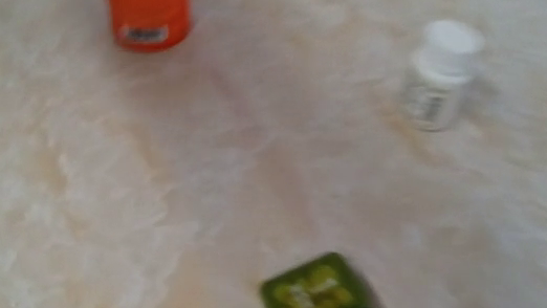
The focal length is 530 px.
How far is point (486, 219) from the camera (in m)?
0.270
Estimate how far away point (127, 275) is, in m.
0.247
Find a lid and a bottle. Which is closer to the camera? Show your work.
Lid: pixel (452, 45), depth ≈ 25.7 cm
Bottle: pixel (149, 2), depth ≈ 30.0 cm
Comparison: 25.7 < 30.0
Closer: lid
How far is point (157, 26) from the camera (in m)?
0.315
